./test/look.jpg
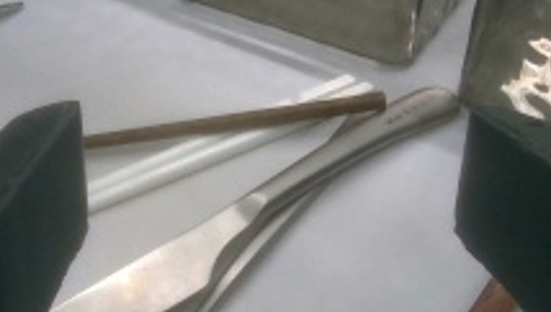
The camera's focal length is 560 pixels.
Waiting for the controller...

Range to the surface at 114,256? Somewhere near 21.4 centimeters.
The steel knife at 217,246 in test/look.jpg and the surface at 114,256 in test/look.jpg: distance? I get 4.0 centimeters.
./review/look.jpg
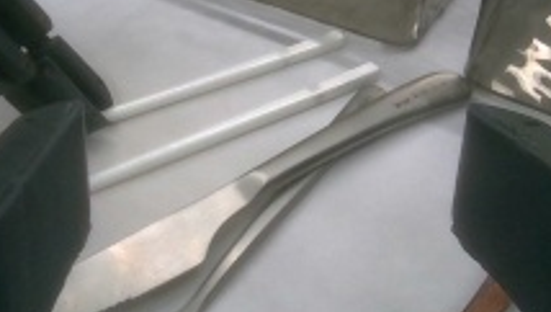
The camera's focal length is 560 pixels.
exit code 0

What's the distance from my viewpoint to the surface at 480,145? Close to 9.7 centimeters.
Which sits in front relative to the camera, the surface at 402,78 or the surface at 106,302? I'd say the surface at 106,302.
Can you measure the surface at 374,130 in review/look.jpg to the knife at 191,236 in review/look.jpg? Roughly 8.5 centimeters in a straight line.
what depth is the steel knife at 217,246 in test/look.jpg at I'd say 21.5 centimeters.
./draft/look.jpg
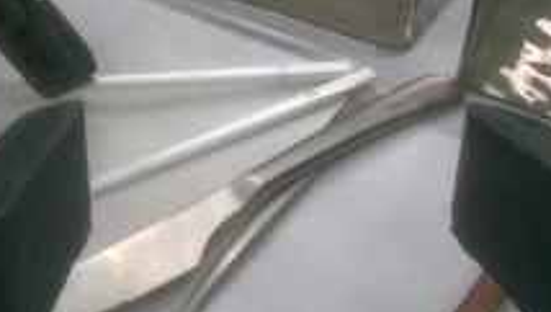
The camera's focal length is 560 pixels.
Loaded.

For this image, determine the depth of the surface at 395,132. About 24.0 centimeters from the camera.
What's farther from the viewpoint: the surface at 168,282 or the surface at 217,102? I'd go with the surface at 217,102.
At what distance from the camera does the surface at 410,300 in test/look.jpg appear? Estimated at 19.7 centimeters.
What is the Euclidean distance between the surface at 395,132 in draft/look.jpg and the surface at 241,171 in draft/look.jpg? They're about 6.7 centimeters apart.
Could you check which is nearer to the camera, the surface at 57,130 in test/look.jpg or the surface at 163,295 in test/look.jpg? The surface at 57,130 in test/look.jpg is nearer.
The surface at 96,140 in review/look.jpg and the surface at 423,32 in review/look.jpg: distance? 16.2 centimeters or so.
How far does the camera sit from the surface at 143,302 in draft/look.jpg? Its depth is about 19.3 centimeters.
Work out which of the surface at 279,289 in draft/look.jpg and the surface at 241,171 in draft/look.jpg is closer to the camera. The surface at 279,289 in draft/look.jpg is the nearer one.
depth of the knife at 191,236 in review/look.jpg It's roughly 20.8 centimeters from the lens.
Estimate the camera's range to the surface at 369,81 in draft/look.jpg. Its depth is about 26.2 centimeters.
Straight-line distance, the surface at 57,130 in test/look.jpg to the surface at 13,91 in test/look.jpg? approx 22.9 centimeters
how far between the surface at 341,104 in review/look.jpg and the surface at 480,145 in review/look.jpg 15.6 centimeters
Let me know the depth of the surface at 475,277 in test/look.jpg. Close to 20.2 centimeters.
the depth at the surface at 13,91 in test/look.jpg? Approximately 28.4 centimeters.
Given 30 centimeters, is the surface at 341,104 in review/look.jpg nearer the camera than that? Yes
